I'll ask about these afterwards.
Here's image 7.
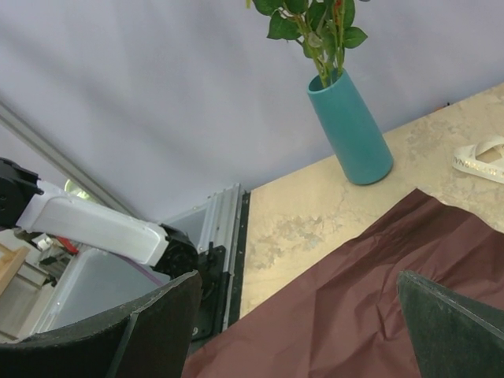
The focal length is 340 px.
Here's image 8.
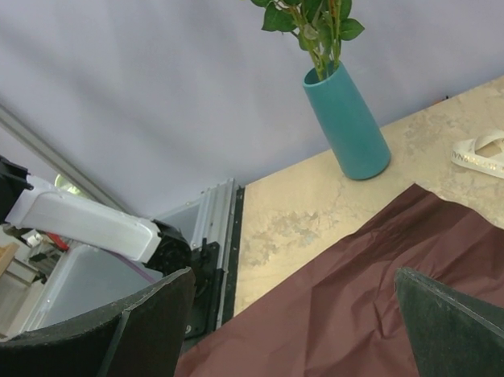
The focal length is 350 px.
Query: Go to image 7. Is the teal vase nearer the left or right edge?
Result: Right
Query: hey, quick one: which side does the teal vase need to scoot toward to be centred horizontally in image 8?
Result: Left
